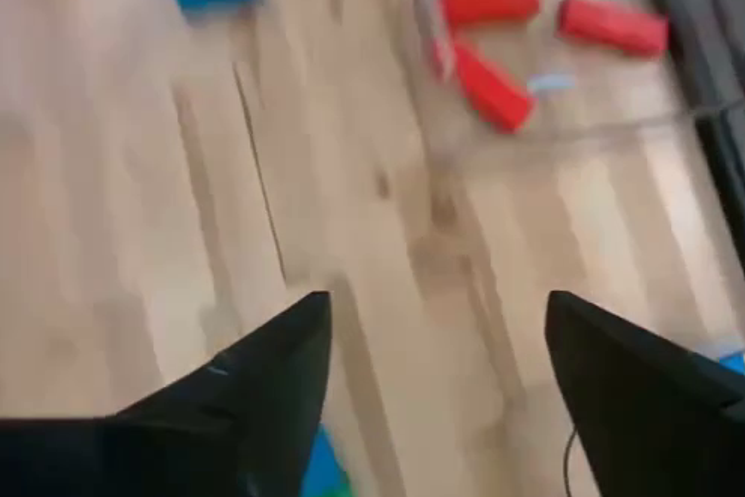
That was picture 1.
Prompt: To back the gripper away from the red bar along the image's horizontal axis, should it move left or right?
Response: left

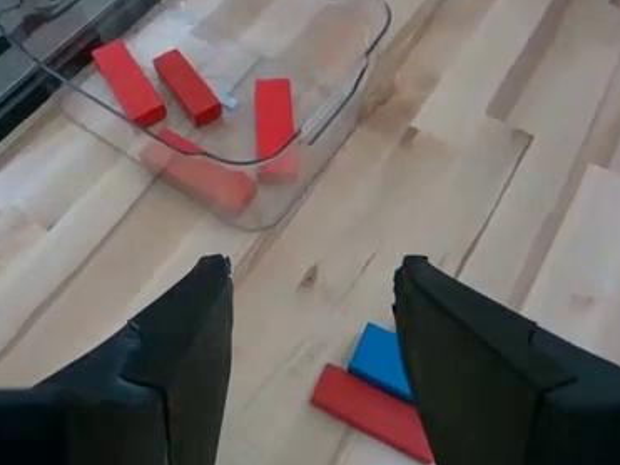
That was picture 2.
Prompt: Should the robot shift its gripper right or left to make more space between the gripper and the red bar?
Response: right

